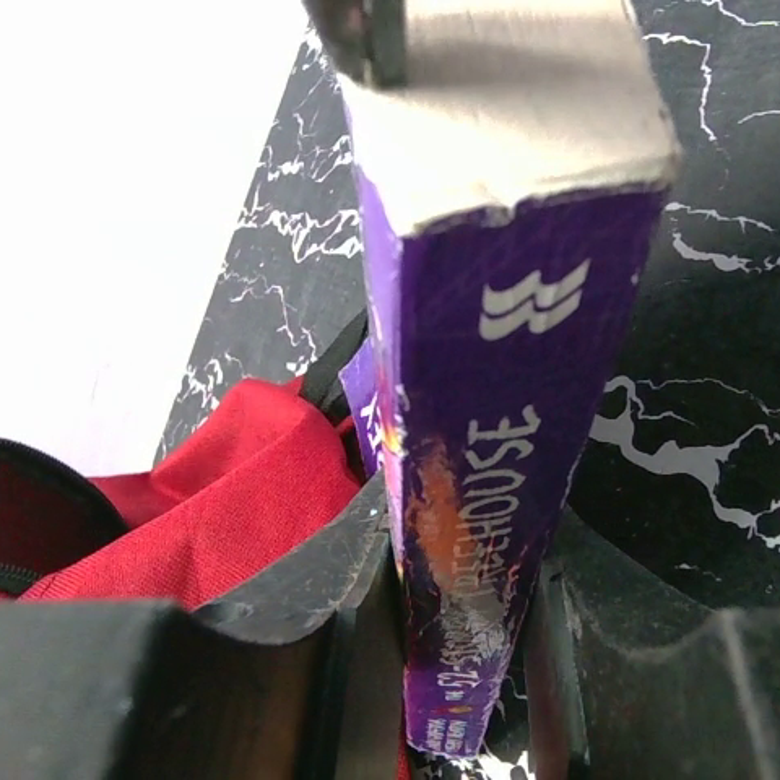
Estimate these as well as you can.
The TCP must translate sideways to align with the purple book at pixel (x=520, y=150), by 0.5 cm right.
